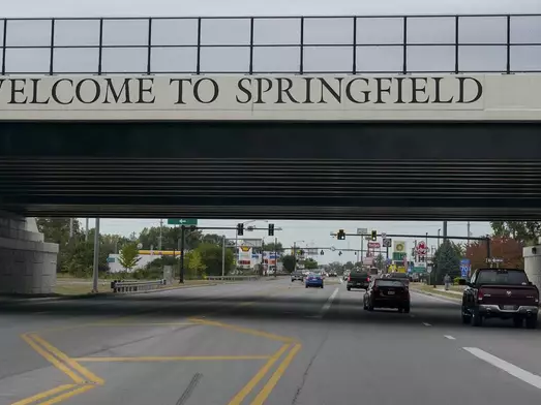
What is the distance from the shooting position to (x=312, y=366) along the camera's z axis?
15.3 meters

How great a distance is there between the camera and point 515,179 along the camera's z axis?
103 feet

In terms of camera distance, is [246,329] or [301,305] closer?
[246,329]

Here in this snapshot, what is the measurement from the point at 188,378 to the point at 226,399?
2.21 metres

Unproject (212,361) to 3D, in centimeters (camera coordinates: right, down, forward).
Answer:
(-109, 300, 1572)

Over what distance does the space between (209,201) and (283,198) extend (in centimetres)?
445

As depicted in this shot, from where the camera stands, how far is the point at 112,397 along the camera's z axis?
438 inches

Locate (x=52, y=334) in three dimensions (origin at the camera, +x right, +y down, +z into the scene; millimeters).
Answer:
(-5556, 3358, 21100)

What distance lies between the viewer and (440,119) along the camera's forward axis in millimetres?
25122

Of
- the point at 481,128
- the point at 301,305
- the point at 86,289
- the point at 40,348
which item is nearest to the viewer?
the point at 40,348

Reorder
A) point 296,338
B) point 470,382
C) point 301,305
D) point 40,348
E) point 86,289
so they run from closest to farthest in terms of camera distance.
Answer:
point 470,382 → point 40,348 → point 296,338 → point 301,305 → point 86,289

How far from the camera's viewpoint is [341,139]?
2633 centimetres

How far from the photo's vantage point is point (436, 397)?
38.6 feet

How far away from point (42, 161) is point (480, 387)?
20.2 meters

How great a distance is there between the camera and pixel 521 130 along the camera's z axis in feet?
84.1

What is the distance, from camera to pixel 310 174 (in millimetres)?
30735

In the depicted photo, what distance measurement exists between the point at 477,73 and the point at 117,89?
11.1m

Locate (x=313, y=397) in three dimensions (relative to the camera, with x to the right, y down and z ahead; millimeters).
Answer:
(600, 2696, 11550)

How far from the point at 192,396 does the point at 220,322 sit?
627 inches

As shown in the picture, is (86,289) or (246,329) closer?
(246,329)

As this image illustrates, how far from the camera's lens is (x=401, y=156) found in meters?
26.7

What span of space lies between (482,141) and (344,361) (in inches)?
468
